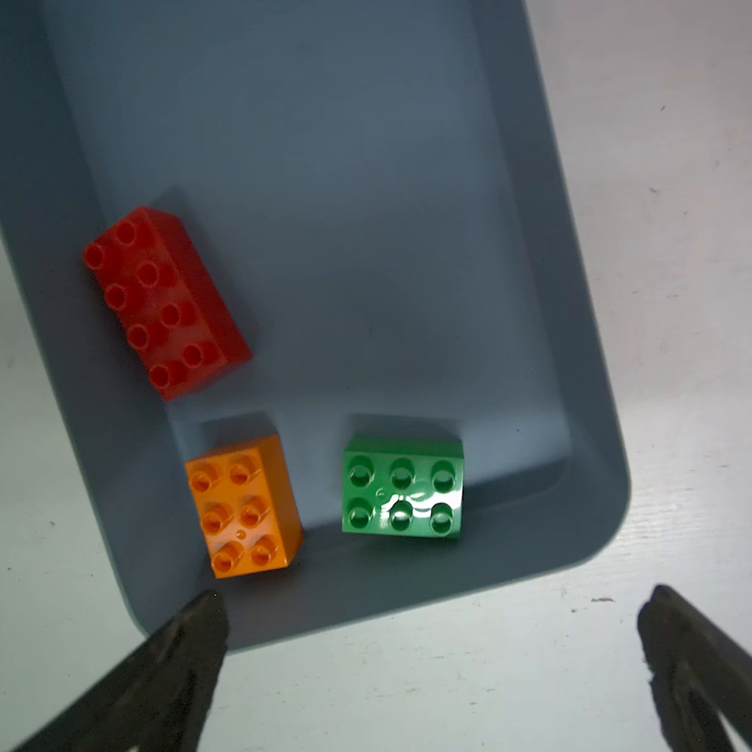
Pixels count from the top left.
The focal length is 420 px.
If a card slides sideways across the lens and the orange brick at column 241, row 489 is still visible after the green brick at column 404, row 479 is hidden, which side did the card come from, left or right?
right
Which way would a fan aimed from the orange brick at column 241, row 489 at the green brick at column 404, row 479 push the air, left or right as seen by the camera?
right
